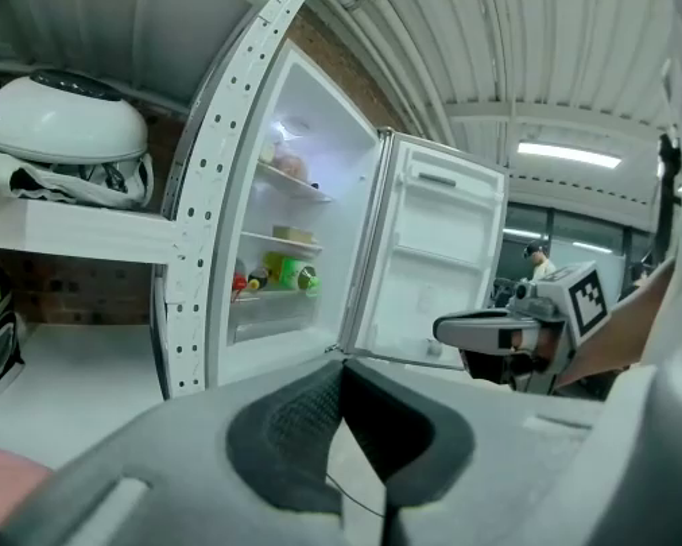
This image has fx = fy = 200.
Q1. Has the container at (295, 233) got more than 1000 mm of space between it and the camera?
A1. No

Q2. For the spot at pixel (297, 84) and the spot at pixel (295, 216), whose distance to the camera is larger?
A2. Farther: the spot at pixel (295, 216)

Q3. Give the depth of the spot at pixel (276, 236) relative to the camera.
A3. Around 714 mm.

